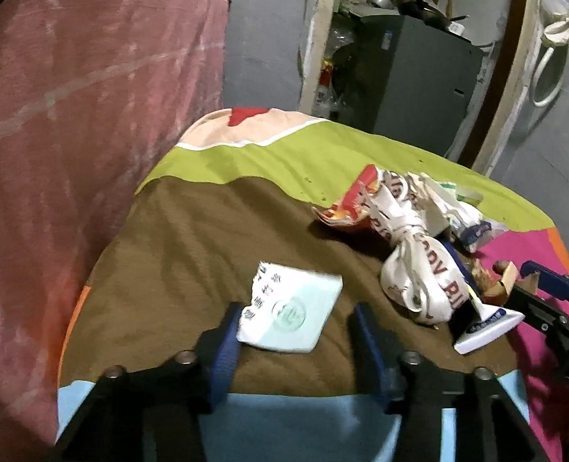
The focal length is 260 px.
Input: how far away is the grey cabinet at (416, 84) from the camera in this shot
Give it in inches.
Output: Roughly 34.0 in.
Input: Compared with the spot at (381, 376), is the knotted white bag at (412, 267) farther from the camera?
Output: yes
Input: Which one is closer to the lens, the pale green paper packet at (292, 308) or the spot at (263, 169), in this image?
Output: The pale green paper packet at (292, 308).
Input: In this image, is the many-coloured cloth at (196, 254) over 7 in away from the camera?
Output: no
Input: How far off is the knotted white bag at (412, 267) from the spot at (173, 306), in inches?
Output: Estimated: 4.5 in.
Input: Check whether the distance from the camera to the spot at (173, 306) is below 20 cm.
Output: yes
